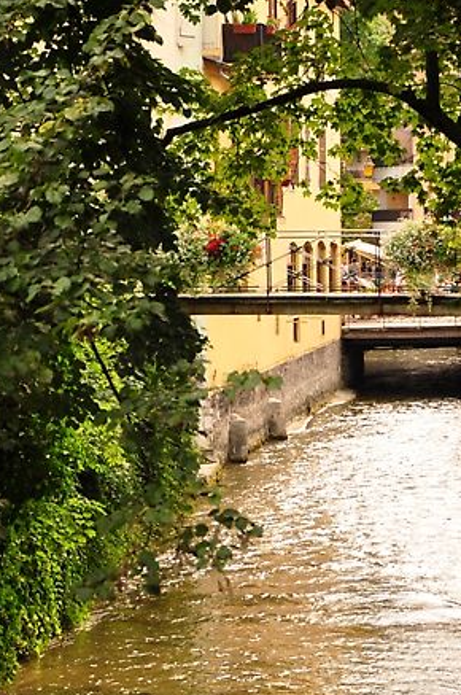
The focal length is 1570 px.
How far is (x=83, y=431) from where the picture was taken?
17033 millimetres

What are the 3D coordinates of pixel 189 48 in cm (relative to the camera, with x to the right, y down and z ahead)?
(-74, -549, 2927)

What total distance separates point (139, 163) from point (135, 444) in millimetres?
4158

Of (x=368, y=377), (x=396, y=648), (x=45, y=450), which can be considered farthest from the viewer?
(x=368, y=377)

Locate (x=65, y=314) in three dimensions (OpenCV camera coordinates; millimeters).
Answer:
(-590, -119, 5679)

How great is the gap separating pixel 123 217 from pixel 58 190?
3.38m

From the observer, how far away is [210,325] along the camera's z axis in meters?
30.2

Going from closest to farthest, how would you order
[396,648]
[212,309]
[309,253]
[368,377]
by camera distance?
1. [396,648]
2. [212,309]
3. [309,253]
4. [368,377]

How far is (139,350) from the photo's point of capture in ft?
30.4

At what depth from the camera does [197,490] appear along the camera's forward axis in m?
6.01

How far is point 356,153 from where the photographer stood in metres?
15.1

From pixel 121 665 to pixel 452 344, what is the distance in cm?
2707

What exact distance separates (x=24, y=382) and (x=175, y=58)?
2134cm

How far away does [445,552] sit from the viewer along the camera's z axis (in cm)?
2113

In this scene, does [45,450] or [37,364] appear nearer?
[37,364]

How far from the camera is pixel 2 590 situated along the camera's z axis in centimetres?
1426

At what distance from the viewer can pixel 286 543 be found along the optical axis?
2177 cm

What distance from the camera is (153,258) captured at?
6049mm

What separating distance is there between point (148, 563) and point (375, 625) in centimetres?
1194

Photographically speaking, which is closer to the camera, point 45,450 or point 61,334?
point 61,334

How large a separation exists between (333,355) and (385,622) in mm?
28140

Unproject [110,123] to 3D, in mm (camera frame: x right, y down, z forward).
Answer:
(-744, -1391, 9885)

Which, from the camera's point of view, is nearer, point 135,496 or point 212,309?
point 135,496
